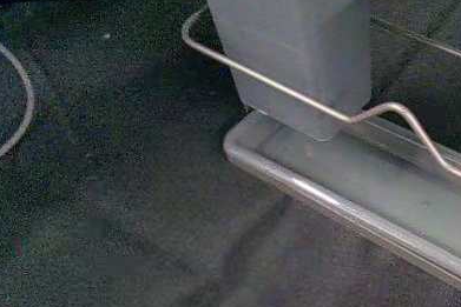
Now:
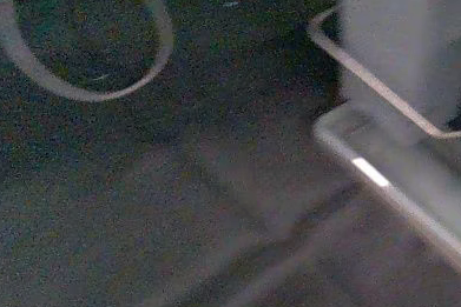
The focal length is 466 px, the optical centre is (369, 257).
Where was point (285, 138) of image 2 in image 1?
[193, 166]
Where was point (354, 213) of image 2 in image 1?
[287, 231]
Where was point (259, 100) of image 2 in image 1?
[156, 132]
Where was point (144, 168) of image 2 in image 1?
[39, 239]
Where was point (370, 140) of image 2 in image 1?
[288, 145]
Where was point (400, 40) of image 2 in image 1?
[277, 22]
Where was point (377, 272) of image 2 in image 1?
[327, 289]
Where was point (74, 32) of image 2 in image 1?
out of view
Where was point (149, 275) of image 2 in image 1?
out of view
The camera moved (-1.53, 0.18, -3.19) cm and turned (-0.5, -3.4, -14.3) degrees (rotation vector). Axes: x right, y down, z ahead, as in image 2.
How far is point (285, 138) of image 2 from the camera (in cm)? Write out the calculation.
In image 1: (193, 166)
Lens distortion: small
Corrected for the turn = (193, 166) rotated by (0.5, 3.4, 14.3) degrees = (251, 127)
Parallax in x = 251 - 285 = -34 px
Pixels from centre = 251 - 369 = -118 px
Depth = (focal length * move right - pixels from centre * move ahead) / parallax = (466 * (-1.53) - (-118) * (-3.19)) / (-34) = (-712.98 - 376.42) / (-34) = -1089.4 / (-34) = 32.0 cm
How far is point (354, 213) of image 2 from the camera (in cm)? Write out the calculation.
In image 1: (287, 231)
Lens distortion: small
Corrected for the turn = (287, 231) rotated by (0.5, 3.4, 14.3) degrees = (324, 211)
Parallax in x = 324 - 354 = -30 px
Pixels from centre = 324 - 369 = -45 px
Depth = (focal length * move right - pixels from centre * move ahead) / parallax = (466 * (-1.53) - (-45) * (-3.19)) / (-30) = (-712.98 - 143.55) / (-30) = -856.53 / (-30) = 28.6 cm
